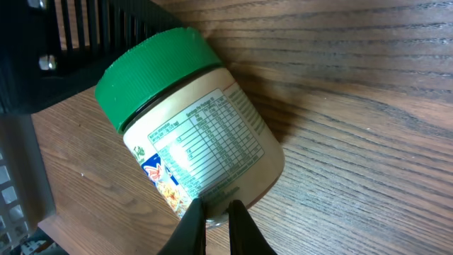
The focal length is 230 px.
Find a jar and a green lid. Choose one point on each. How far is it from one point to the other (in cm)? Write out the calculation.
Jar: at (203, 145), depth: about 9.9 cm
Green lid: at (175, 53), depth: about 10.0 cm
Gap in the image plane: about 4.2 cm
Depth gap = 10.0 - 9.9 = 0.1 cm
Total distance = sqrt(gap in the image plane^2 + depth gap^2) = sqrt(4.2^2 + 0.1^2) = 4.2 cm
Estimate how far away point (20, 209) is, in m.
0.350
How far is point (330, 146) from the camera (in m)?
0.129
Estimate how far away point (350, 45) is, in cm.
10.9
